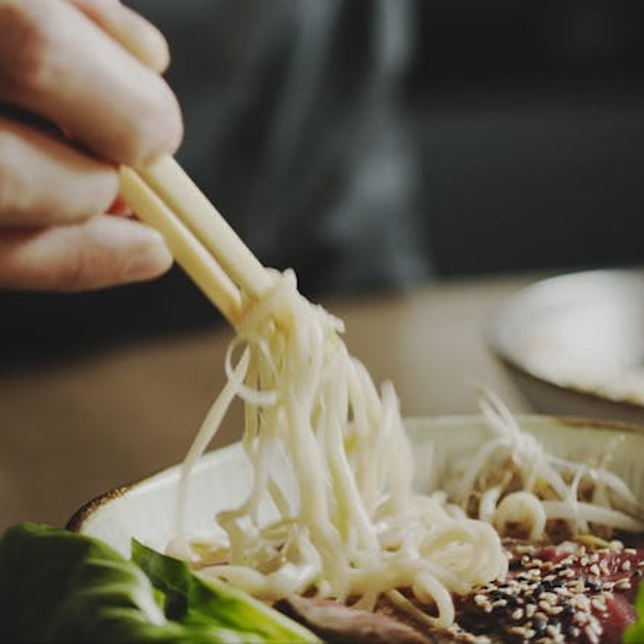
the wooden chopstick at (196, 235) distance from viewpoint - 80 cm.
